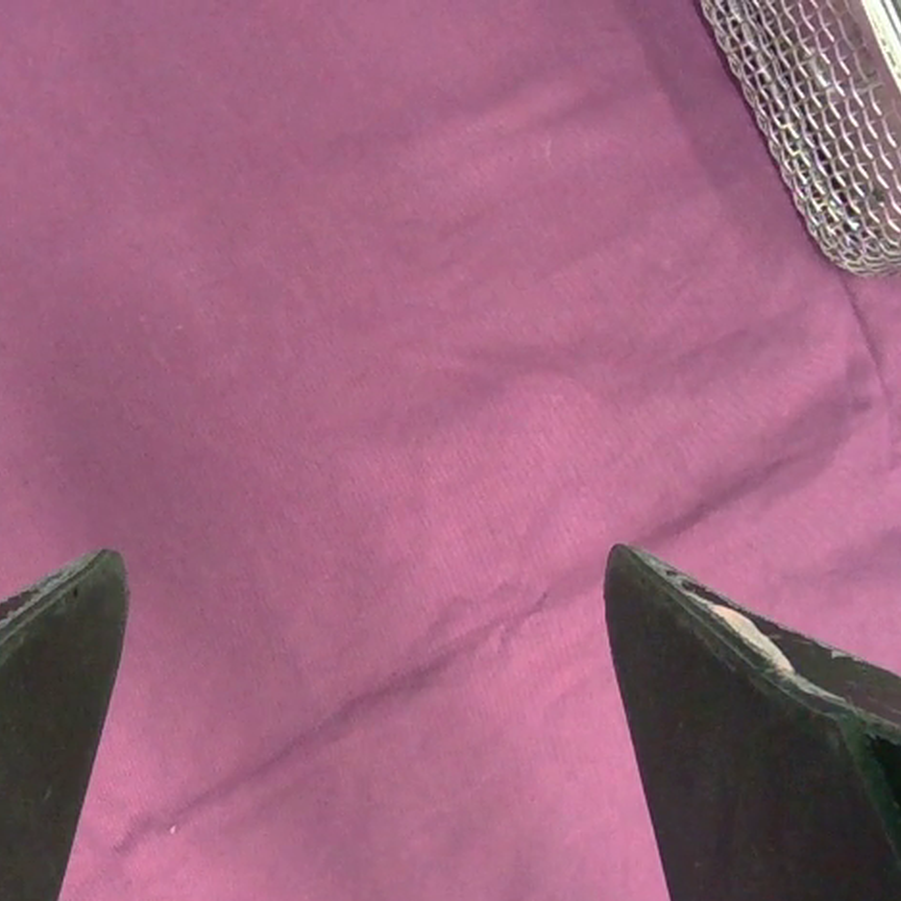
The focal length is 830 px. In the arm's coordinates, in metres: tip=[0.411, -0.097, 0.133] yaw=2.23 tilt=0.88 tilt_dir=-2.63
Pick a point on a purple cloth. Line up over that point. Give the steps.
Purple cloth: pixel (327, 302)
Going straight down, the gripper lands at: (301, 516)
Error right in the picture ~ 0.008 m
Error up in the picture ~ 0.068 m
Picture right, in the arm's axes = (cos(yaw), sin(yaw)) = (cos(2.23), sin(2.23)) = (-0.612, 0.790)
Picture up, in the arm's axes = (-sin(yaw), cos(yaw)) = (-0.790, -0.612)
Move = error right * picture right + error up * picture up = 0.008 * (-0.612, 0.790) + 0.068 * (-0.790, -0.612) = (-0.059, -0.035) m
New position = tip + move = (0.411, -0.097) + (-0.059, -0.035) = (0.352, -0.132) m
Length of the move = sqrt((-0.059)**2 + (-0.035)**2) = 0.069 m
Lined up already (within 0.02 m)? 0.069 >= 0.02, so no
